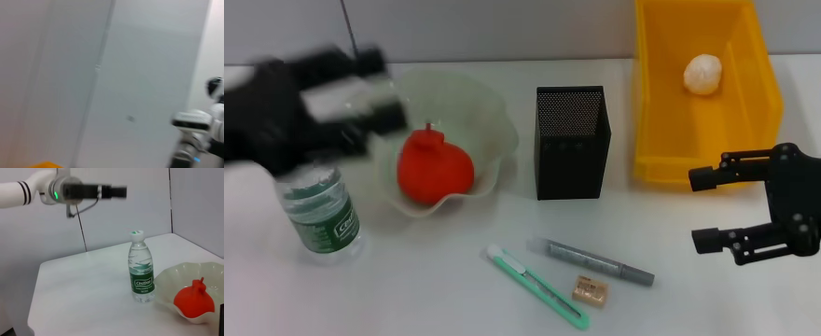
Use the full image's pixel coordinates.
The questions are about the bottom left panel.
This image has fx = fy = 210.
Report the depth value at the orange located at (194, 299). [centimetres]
Approximately 43.2 centimetres.
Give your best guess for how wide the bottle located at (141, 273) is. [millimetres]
About 59 millimetres.
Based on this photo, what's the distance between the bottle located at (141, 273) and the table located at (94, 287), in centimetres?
Around 19.8 centimetres.
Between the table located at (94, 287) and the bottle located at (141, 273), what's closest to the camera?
Going with the bottle.
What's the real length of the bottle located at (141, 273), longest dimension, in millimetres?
181 millimetres end to end.
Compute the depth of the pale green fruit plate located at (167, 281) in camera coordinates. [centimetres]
Estimated at 54.0 centimetres.
